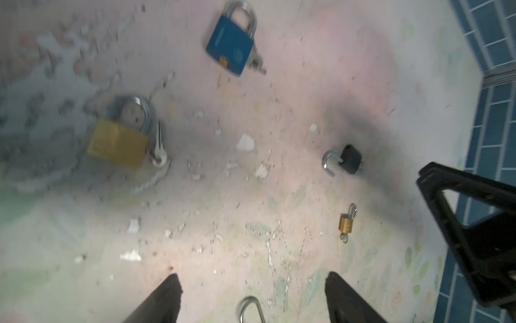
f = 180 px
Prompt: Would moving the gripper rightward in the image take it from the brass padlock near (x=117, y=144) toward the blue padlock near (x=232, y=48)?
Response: Yes.

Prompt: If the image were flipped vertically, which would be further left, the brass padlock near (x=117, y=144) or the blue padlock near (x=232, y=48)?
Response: The brass padlock.

